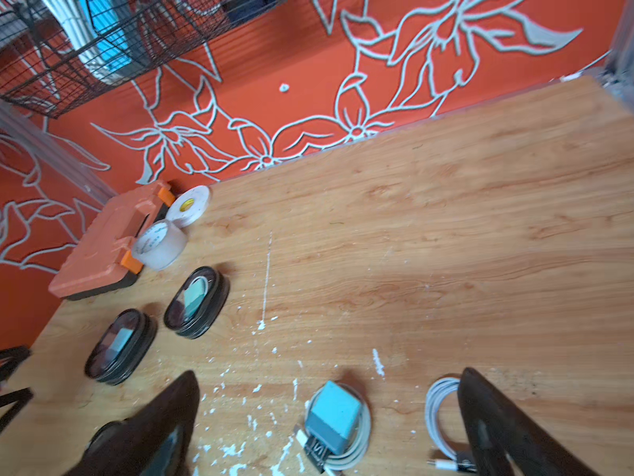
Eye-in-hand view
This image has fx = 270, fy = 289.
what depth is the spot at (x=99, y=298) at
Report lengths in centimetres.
~60.1 centimetres
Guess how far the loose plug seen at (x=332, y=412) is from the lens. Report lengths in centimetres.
~26.0 centimetres
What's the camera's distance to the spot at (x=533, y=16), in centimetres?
~42.6 centimetres
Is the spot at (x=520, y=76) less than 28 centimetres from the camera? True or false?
False
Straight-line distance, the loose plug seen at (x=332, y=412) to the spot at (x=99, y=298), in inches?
~23.3 inches
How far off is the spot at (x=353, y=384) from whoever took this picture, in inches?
~11.7 inches
